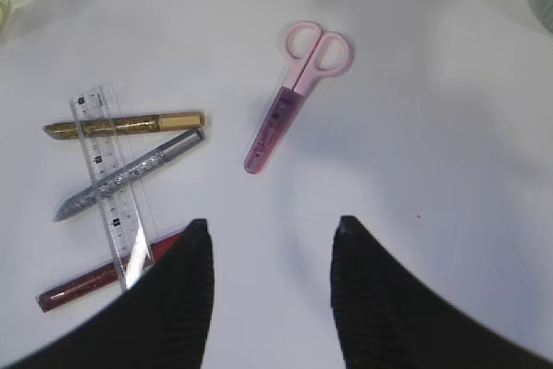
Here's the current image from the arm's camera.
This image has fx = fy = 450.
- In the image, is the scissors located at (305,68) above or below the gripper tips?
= Above
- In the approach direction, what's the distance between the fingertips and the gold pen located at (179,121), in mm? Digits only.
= 215
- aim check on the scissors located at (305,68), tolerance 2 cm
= No
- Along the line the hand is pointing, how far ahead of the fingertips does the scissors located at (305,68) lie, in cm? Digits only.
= 22.6
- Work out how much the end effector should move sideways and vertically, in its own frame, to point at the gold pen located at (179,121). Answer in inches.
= left 2.5, down 2.2
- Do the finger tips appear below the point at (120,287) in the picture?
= No
